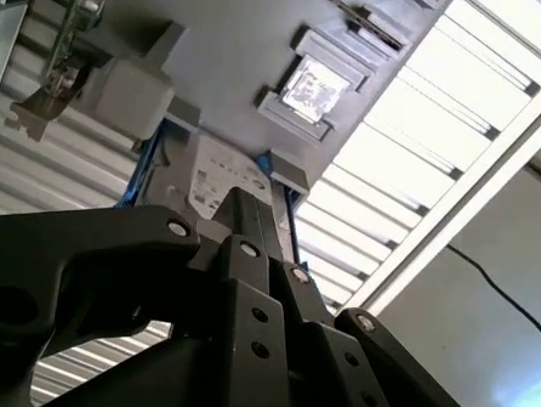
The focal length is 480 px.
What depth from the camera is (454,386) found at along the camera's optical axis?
1.782m

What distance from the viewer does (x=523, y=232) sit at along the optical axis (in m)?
1.439

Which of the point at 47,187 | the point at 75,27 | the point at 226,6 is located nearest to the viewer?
the point at 75,27

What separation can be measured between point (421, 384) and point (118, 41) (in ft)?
0.988

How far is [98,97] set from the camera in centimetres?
20.6

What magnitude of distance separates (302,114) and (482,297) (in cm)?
143.0

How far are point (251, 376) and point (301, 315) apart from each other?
35mm

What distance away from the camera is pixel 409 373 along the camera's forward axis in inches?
4.05

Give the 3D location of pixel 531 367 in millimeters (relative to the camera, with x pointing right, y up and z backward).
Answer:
(931, -587, -1759)

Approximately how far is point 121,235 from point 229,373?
0.040 meters

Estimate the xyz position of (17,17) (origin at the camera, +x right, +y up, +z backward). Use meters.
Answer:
(-0.167, 0.123, -0.307)

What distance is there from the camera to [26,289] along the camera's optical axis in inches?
2.74

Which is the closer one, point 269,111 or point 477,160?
point 269,111

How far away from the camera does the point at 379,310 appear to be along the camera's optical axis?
1.519 feet

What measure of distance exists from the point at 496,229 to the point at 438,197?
44.88 inches

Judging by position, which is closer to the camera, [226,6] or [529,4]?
[226,6]

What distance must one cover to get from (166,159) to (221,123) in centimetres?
8.1

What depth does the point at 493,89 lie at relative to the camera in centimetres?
36.9

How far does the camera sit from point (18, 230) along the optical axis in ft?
0.266

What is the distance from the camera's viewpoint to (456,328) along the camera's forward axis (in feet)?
5.366

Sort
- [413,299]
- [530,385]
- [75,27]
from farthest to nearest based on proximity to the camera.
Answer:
[530,385] → [413,299] → [75,27]

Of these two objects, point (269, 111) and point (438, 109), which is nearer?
point (269, 111)

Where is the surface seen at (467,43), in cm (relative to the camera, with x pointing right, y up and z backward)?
(13.7, 11.1, -35.2)
